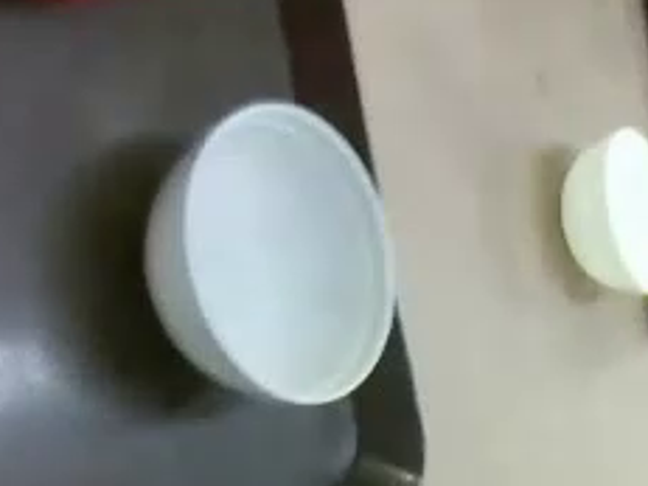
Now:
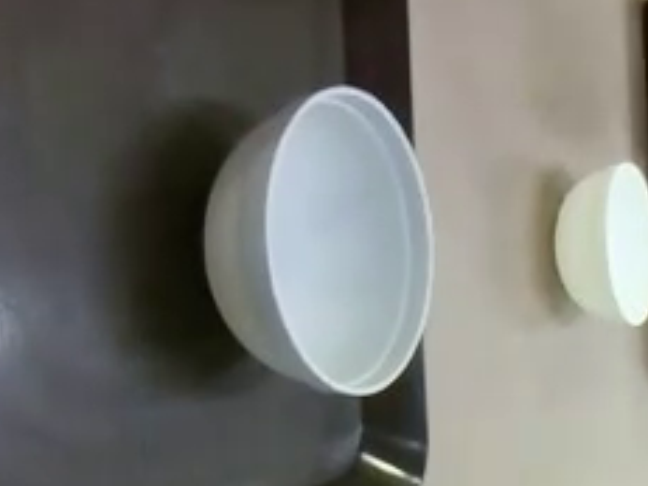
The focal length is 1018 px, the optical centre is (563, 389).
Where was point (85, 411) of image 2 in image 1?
[47, 452]
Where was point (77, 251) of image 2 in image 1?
[20, 303]
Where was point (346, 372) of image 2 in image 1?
[304, 382]
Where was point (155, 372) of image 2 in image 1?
[117, 406]
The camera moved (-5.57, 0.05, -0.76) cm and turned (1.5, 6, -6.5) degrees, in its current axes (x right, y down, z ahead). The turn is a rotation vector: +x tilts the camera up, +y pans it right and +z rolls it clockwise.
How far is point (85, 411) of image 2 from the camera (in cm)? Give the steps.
Same point in image 1: (47, 452)
Lens distortion: too large to triangulate
Depth by eye ≈ 30.3 cm
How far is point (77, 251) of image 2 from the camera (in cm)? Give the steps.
Same point in image 1: (20, 303)
Lens distortion: too large to triangulate
Depth by eye ≈ 29.9 cm
